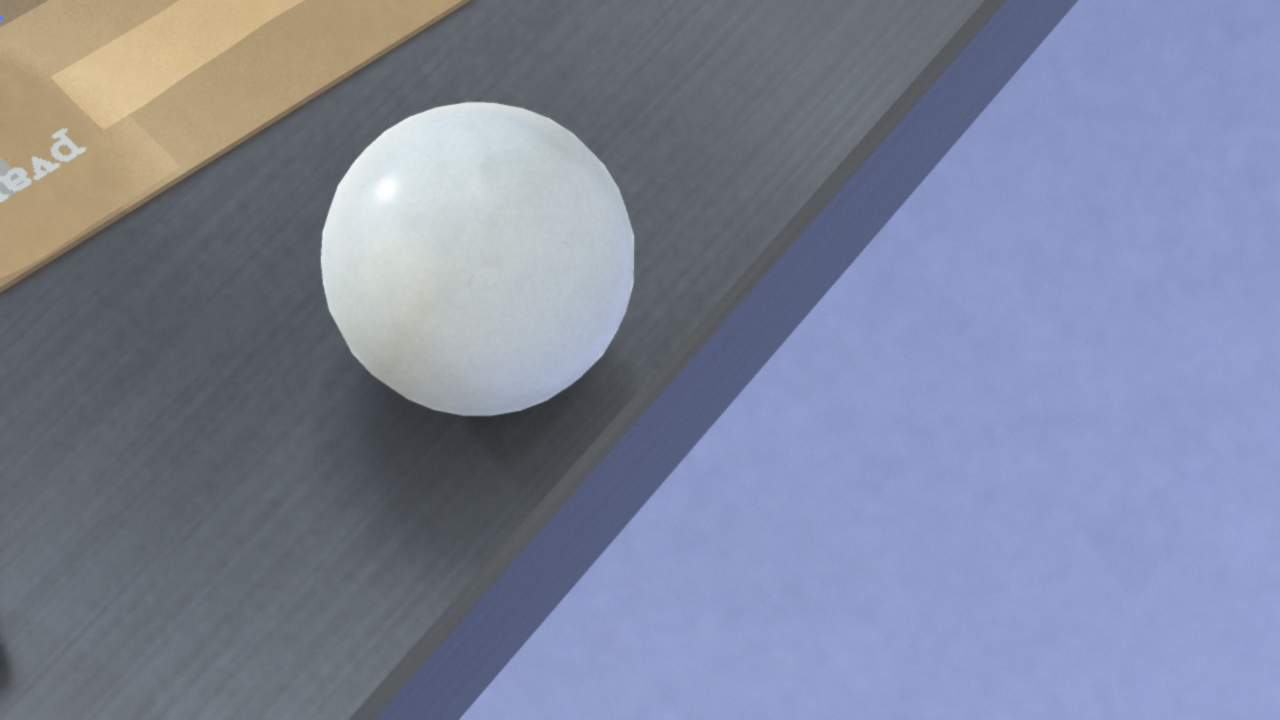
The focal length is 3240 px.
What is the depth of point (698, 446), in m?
1.358
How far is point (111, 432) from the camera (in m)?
0.451
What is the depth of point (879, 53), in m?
0.495
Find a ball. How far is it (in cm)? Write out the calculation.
Location: (477, 258)
Opposite edges: (321, 259), (633, 259)
Apparent size = 633 - 321 = 312 px
Real size ≈ 4.2 cm
Distance = focal length · real size / apparent size = 3240 · 4.2 / 312 = 43.6 cm
